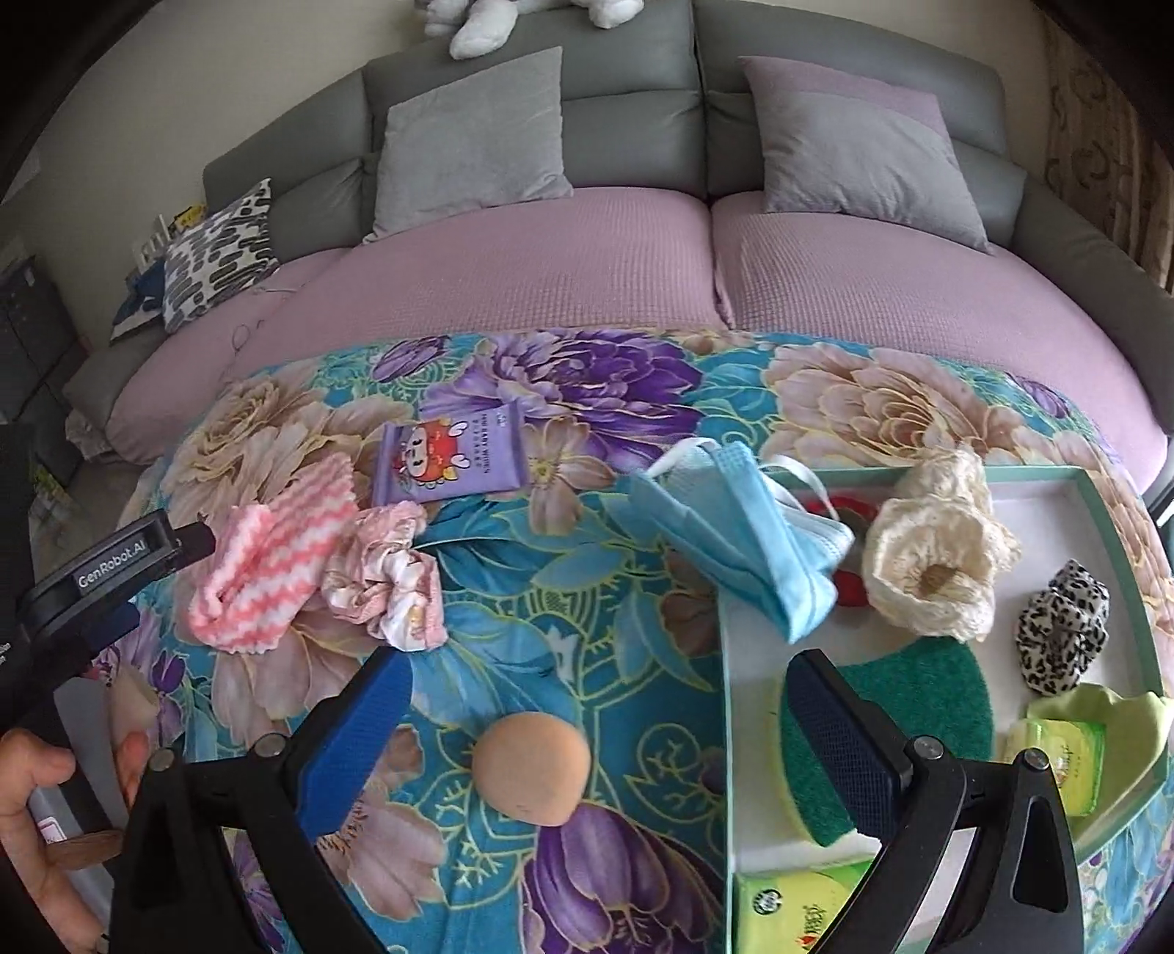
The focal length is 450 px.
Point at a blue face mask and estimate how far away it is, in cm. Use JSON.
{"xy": [741, 543], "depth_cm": 15.4}
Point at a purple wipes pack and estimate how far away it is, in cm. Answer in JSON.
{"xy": [452, 456], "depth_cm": 26.1}
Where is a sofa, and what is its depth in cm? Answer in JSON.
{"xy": [660, 279], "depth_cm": 42.0}
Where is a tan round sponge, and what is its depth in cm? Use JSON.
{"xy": [530, 770], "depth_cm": 16.2}
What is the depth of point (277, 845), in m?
0.041
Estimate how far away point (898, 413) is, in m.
0.259
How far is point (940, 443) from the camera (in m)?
0.240
